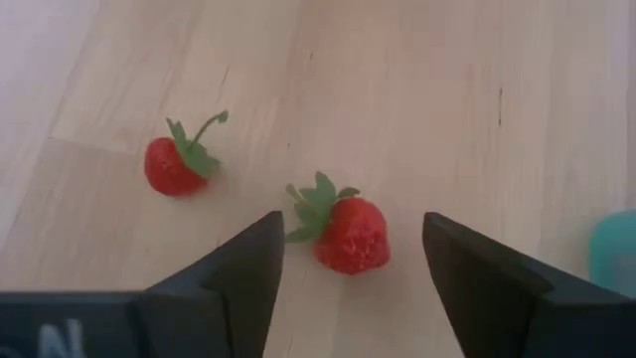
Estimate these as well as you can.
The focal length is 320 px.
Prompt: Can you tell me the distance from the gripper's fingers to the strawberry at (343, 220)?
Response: roughly 0.015 m

